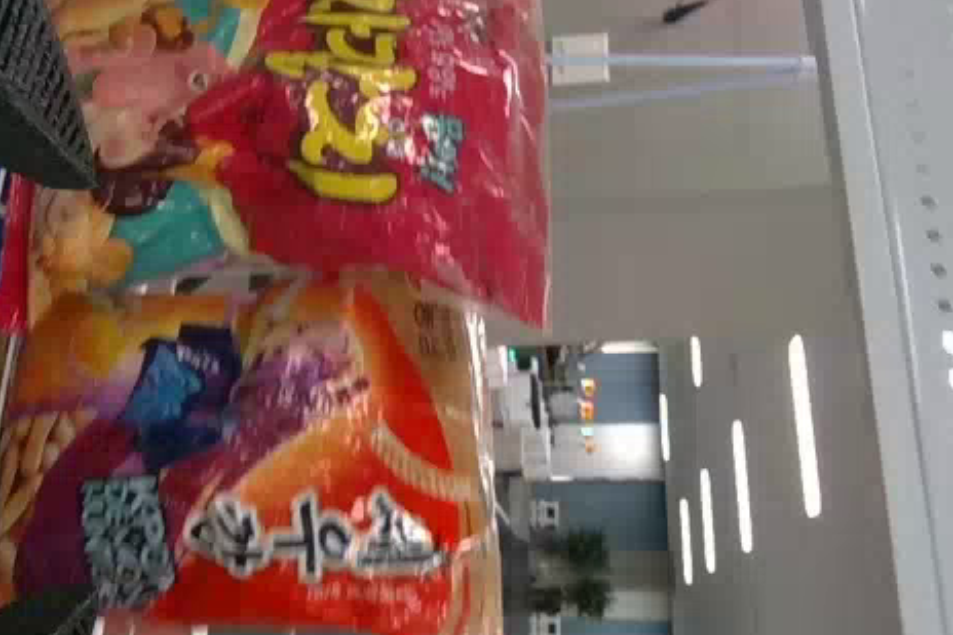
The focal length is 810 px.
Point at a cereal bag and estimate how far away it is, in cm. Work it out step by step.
Location: (270, 457)
Opposite edges: (6, 426), (487, 467)
Size in pixels = √((487 − 6)² + (467 − 426)²) = 483 px
Physical size ≈ 18.5 cm
Depth = focal length × physical size ÷ size in pixels = 810 × 18.5 ÷ 483 = 31.0 cm
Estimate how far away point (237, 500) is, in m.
0.28
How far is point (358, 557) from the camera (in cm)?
29.0
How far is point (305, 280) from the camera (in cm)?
31.9
